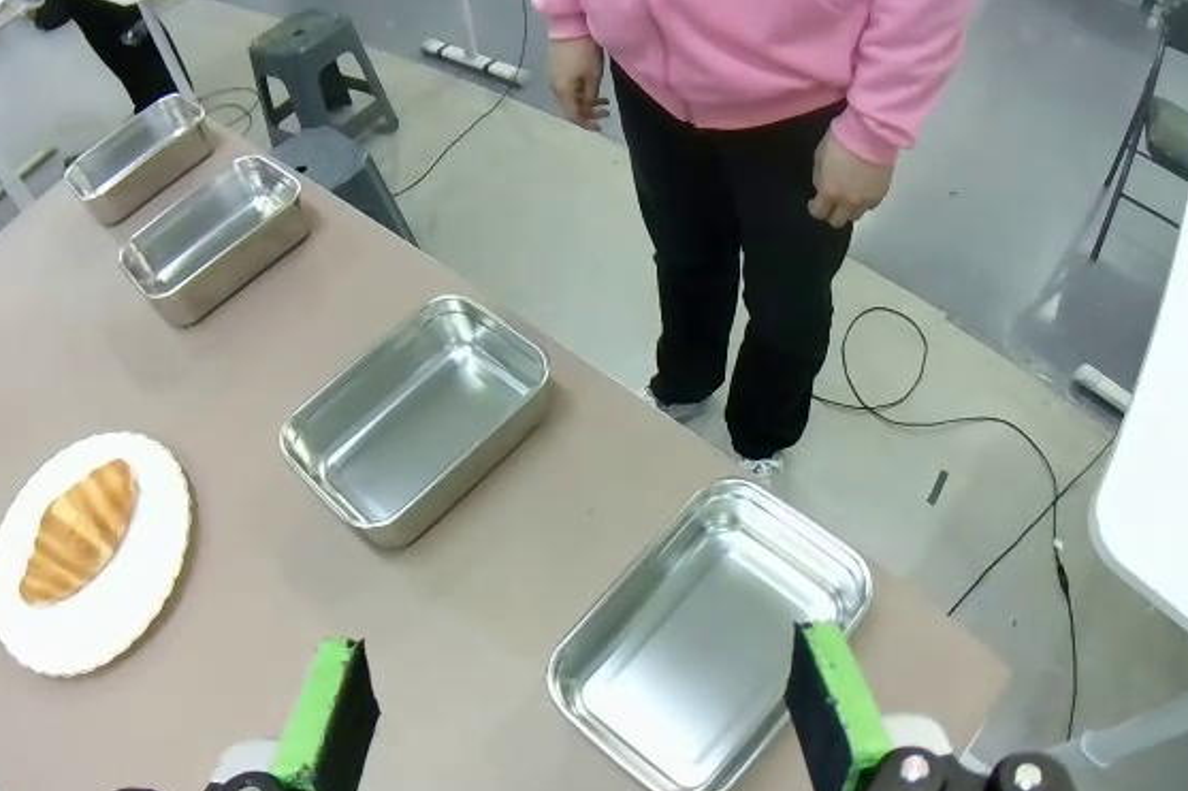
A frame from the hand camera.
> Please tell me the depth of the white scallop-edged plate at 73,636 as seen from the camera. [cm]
51.8 centimetres, roughly.
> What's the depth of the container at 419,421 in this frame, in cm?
Its depth is about 59.7 centimetres.
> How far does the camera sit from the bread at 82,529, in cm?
I'd estimate 53.5 centimetres.
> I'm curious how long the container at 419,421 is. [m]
It's 0.191 metres long.
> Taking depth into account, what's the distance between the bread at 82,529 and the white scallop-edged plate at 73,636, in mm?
Best guess: 86 millimetres.
